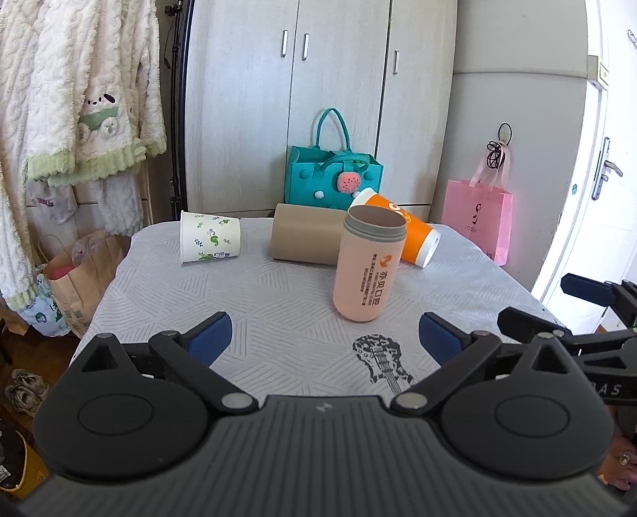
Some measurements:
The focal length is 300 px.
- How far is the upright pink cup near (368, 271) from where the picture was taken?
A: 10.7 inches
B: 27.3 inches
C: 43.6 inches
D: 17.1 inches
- A: 10.7 inches
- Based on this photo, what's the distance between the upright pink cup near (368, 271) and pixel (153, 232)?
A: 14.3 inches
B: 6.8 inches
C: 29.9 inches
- A: 14.3 inches
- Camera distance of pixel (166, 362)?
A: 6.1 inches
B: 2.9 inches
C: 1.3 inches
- B: 2.9 inches
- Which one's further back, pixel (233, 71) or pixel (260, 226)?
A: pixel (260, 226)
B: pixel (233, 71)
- B: pixel (233, 71)
